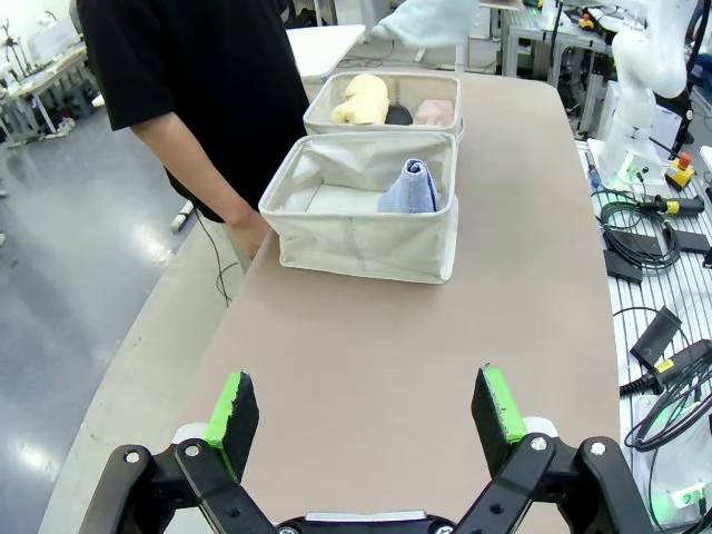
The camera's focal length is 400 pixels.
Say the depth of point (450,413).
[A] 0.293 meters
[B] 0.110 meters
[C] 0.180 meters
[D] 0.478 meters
D
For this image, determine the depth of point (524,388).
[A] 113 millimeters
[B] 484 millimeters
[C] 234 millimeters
B
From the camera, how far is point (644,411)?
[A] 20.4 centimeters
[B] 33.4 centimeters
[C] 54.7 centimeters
C
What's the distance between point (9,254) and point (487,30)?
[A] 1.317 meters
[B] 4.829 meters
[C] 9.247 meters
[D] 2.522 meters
B
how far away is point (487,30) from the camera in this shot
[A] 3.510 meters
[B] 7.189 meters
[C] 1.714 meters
A
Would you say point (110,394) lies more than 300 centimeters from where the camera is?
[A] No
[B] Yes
A
